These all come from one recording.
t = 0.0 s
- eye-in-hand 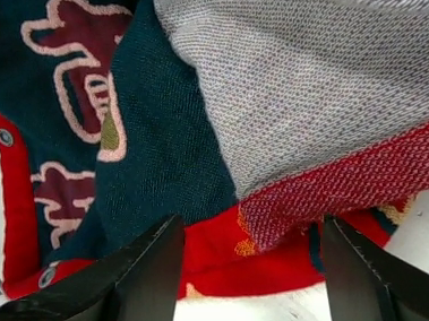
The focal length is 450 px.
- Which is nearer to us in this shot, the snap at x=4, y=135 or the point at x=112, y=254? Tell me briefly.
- The point at x=112, y=254, I think.
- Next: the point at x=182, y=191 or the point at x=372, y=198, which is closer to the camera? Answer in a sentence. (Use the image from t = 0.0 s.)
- The point at x=372, y=198 is nearer.
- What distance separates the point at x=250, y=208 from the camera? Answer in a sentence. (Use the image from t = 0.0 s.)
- It's about 15.9 cm away.
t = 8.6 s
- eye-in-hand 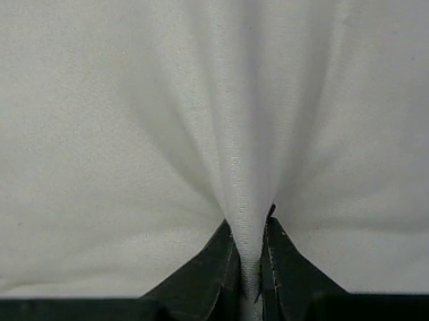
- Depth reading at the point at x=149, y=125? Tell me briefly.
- About 13.9 cm.
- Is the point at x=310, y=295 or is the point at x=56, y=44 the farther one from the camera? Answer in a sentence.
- The point at x=56, y=44 is deeper.
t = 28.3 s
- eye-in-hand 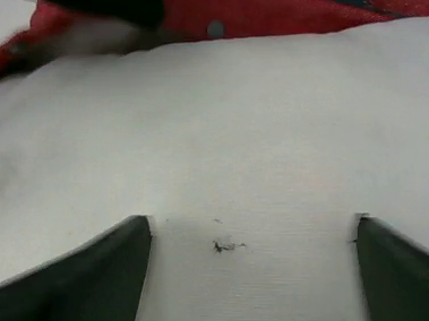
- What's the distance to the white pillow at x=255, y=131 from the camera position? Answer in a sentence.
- It's about 15.4 cm away.
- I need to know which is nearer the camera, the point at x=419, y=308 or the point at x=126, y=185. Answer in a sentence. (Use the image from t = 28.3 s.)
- Pretty sure it's the point at x=419, y=308.
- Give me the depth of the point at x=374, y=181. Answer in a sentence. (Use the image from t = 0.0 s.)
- I'd estimate 13.5 cm.
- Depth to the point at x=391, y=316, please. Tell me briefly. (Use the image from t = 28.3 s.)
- 10.6 cm from the camera.
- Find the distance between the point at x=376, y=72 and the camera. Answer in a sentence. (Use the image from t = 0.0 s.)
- It's 12.4 cm away.
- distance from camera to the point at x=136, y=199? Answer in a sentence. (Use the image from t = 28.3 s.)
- I'd say 15.4 cm.
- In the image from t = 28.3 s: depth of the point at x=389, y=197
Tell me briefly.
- Roughly 14.2 cm from the viewpoint.
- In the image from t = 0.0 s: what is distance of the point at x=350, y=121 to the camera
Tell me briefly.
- Looks like 13.0 cm.
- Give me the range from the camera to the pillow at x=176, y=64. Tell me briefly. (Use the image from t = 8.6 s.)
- Estimated at 14.2 cm.
